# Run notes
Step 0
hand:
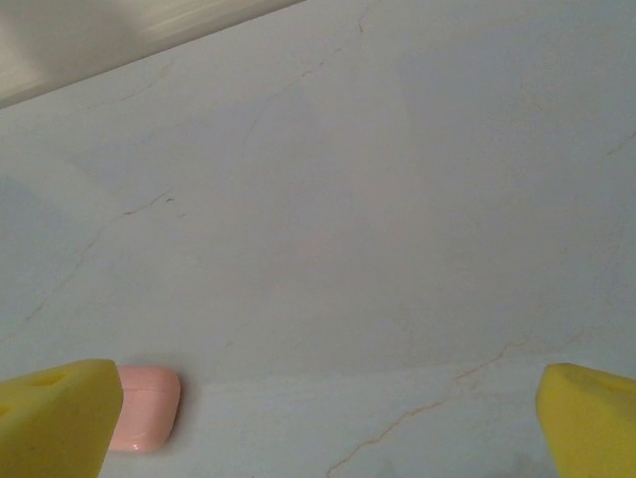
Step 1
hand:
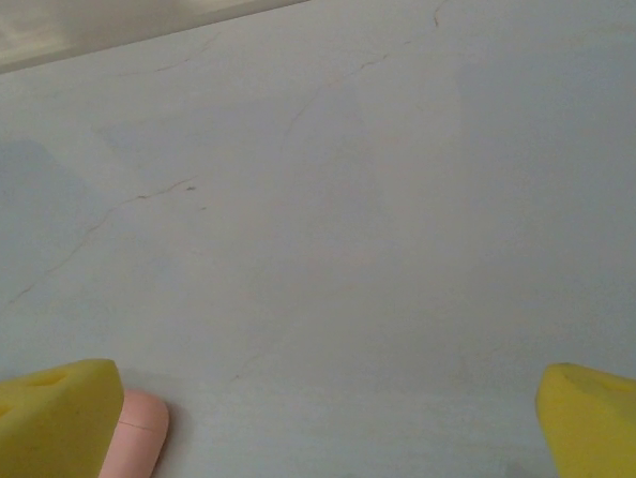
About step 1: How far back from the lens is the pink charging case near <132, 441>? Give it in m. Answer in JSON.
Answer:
{"result_m": 0.178}
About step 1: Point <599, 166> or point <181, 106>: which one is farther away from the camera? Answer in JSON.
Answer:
{"result": "point <181, 106>"}
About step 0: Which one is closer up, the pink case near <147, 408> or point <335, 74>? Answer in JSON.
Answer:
{"result": "pink case near <147, 408>"}
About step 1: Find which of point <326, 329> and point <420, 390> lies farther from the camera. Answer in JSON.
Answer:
{"result": "point <326, 329>"}
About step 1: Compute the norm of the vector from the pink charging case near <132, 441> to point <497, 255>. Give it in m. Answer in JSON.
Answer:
{"result_m": 0.181}
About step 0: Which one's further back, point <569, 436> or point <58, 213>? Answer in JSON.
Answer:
{"result": "point <58, 213>"}
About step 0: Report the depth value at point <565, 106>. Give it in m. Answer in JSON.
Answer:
{"result_m": 0.253}
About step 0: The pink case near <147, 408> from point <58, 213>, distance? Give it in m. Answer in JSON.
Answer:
{"result_m": 0.242}
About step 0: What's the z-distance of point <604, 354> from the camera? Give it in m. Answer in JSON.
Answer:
{"result_m": 0.183}
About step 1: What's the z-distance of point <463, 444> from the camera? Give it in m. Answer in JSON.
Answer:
{"result_m": 0.158}
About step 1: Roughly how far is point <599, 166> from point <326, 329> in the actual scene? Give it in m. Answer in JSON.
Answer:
{"result_m": 0.157}
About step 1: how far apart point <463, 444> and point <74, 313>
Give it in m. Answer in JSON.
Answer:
{"result_m": 0.229}
